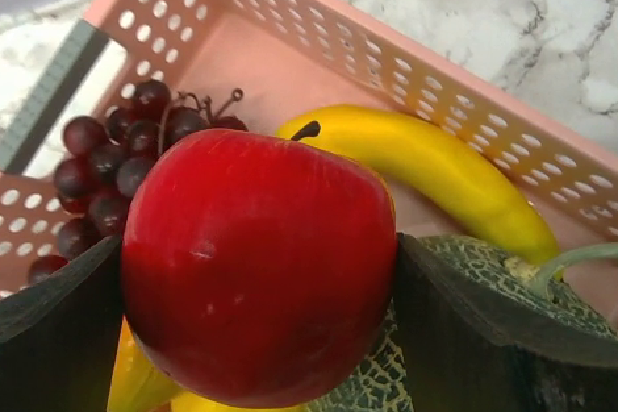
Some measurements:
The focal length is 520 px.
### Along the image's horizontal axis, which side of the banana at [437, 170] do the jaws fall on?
left

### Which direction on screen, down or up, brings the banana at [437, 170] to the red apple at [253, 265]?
down

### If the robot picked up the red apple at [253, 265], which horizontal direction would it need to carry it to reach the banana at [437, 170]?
right

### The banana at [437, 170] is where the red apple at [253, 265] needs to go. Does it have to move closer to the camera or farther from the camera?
farther

